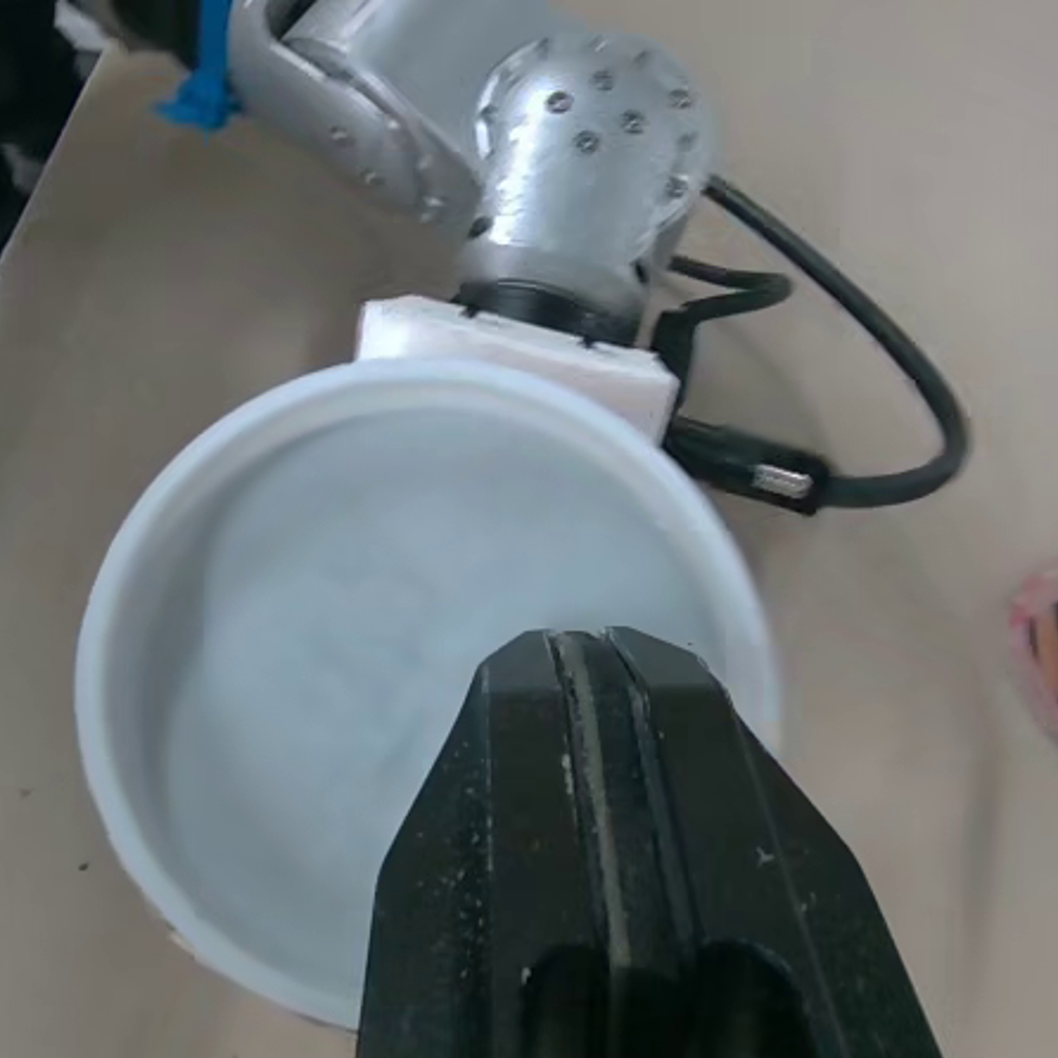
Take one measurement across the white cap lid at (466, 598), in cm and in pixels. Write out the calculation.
True size ≈ 6.7 cm
Edge pixels: (108, 831), (673, 464)
Size in the image = √((673 - 108)² + (831 - 464)²) = 674 px
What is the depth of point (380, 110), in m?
0.212
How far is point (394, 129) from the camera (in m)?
0.214
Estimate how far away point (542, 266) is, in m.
0.198
